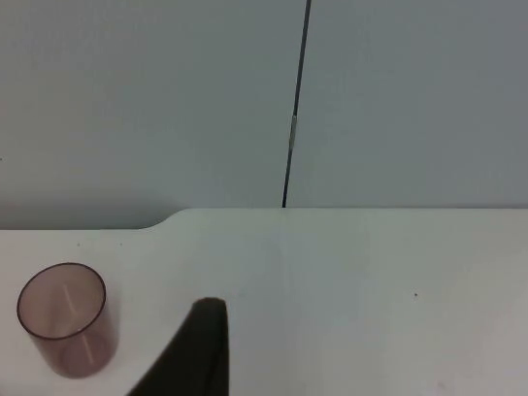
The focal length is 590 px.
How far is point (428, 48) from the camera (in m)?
0.510
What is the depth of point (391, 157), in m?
0.621
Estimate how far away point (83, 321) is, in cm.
53.8
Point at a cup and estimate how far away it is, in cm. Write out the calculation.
Pixel: (64, 317)
Endpoints: (53, 265), (77, 377)
Size in pixels = √((77 - 53)² + (377 - 265)²) = 115 px
Real size ≈ 10.5 cm
Depth = focal length · real size / size in pixels = 590 · 10.5 / 115 = 53.9 cm
